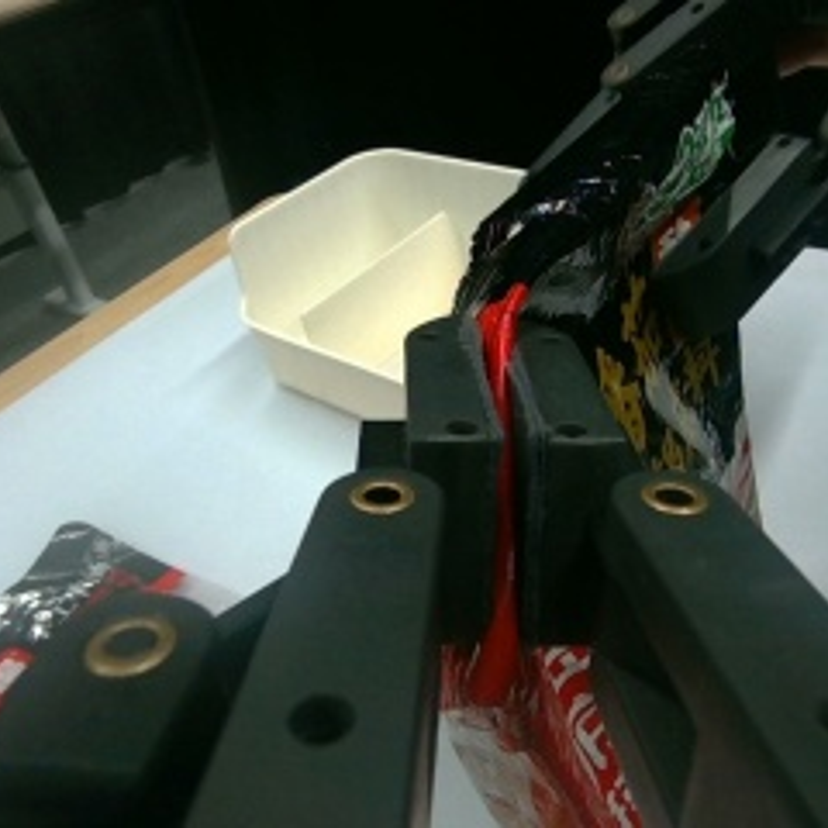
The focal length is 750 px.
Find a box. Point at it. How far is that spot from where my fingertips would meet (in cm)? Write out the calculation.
Where the fingertips would meet: pixel (467, 382), depth ~ 10.8 cm
Box: pixel (381, 277), depth ~ 42.3 cm
Ahead = object depth - fingertip depth = 42.3 - 10.8 = 31.5 cm
Right of the fingertips ~ -3.5 cm
Down from the fingertips ~ -7.3 cm
Straight-line distance = sqrt(ahead**2 + right**2 + down**2) = sqrt(31.5**2 + (-3.5)**2 + (-7.3)**2) = 32.5 cm
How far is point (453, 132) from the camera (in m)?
1.310
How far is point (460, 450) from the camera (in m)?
0.083
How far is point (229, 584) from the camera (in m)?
0.340
